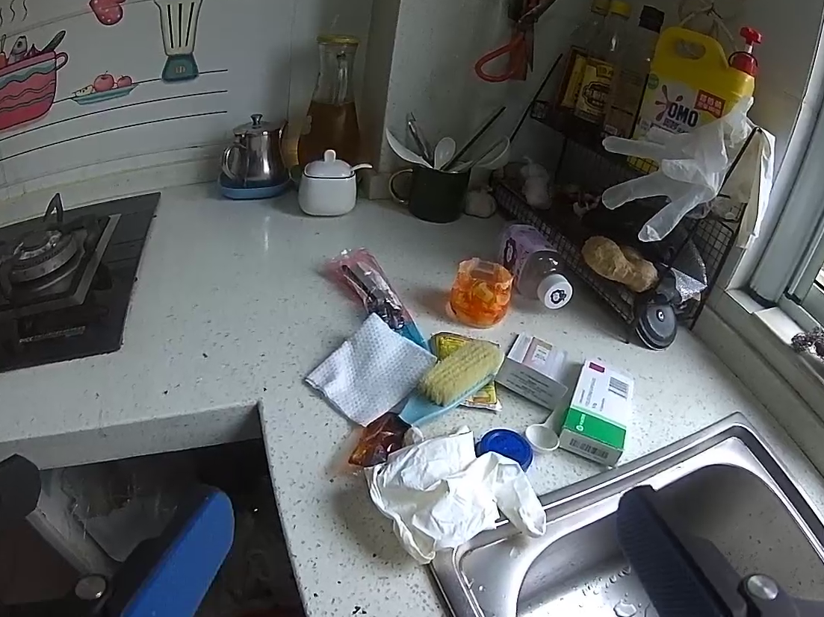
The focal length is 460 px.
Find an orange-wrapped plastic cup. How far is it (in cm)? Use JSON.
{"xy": [479, 301], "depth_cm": 47.5}
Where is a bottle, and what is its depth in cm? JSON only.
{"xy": [599, 72], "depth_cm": 54.0}
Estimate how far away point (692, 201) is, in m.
0.405
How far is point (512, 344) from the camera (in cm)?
48.4
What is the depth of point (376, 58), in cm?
63.4
